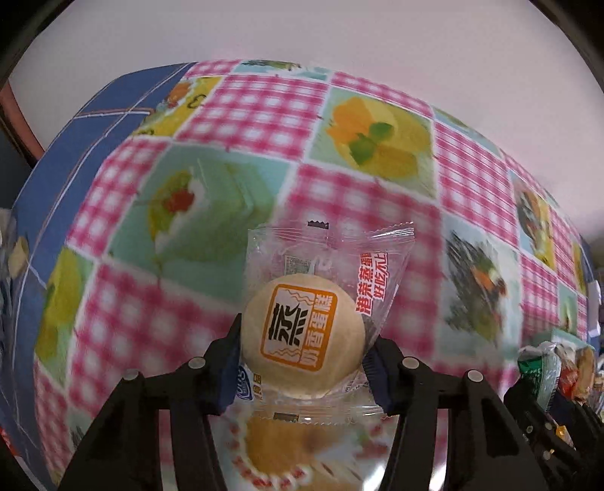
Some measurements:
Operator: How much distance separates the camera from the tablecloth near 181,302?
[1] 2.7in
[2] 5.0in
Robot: [2]
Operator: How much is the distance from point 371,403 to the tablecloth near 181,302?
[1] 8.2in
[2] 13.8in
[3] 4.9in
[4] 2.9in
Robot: [3]
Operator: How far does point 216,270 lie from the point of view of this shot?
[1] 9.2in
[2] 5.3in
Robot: [2]
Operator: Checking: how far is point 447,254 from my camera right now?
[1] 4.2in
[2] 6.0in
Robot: [2]
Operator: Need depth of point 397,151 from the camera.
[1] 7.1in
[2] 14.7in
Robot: [1]
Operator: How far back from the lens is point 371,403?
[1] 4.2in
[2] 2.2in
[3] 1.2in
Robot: [1]
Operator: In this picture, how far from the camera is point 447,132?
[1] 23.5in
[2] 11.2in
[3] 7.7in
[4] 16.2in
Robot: [3]
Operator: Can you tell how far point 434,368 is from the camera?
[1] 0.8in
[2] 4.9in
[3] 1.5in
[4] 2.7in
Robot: [2]
